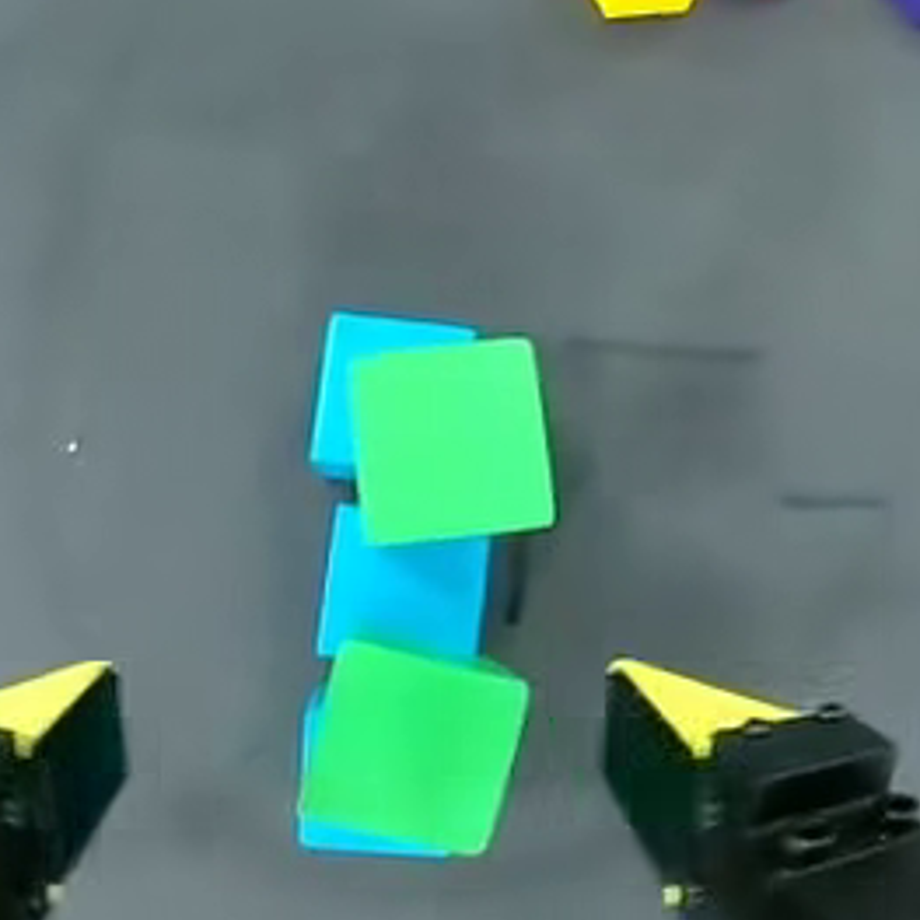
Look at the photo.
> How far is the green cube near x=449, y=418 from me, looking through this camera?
11.3 cm
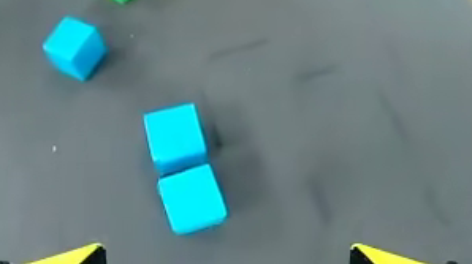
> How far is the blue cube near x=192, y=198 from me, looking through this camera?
17.3 cm
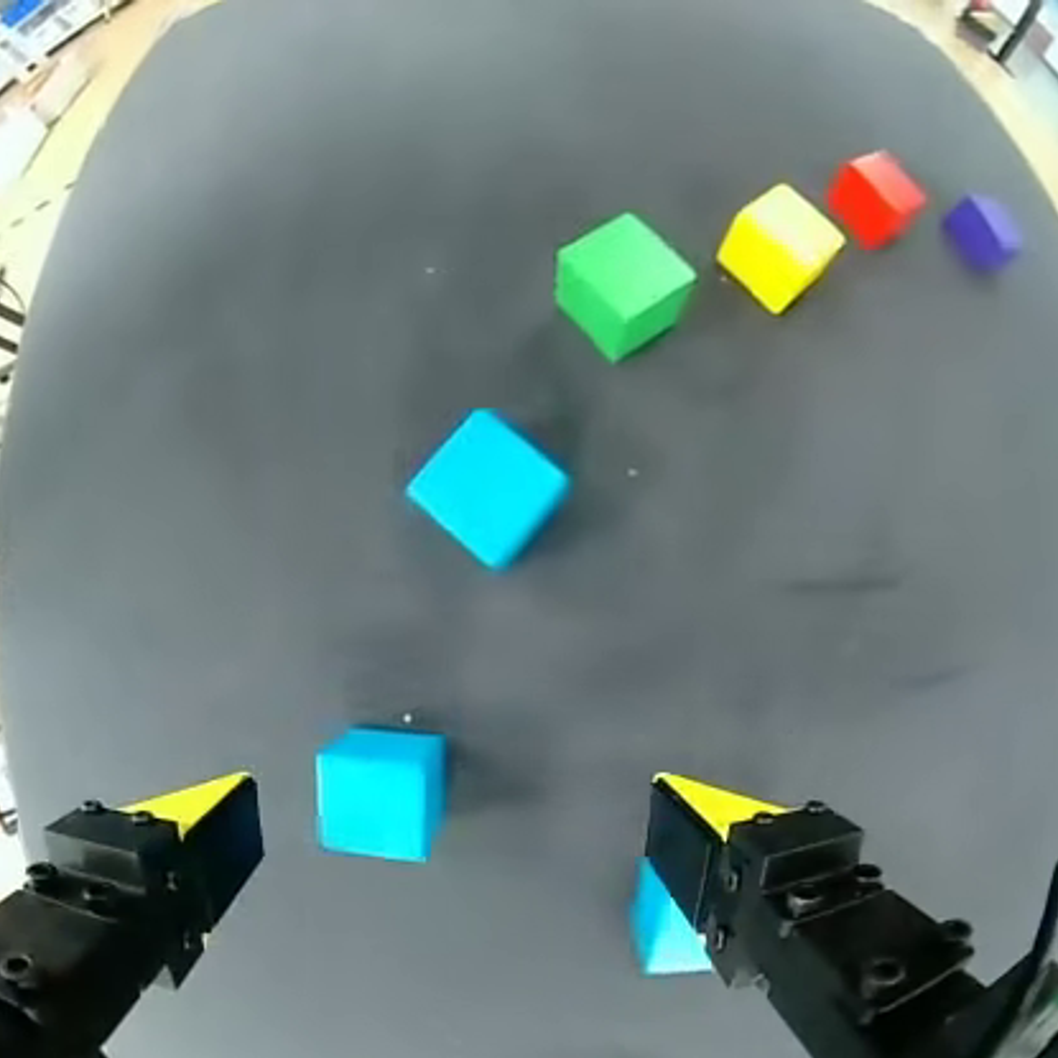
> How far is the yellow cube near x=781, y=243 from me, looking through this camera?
12.1 cm
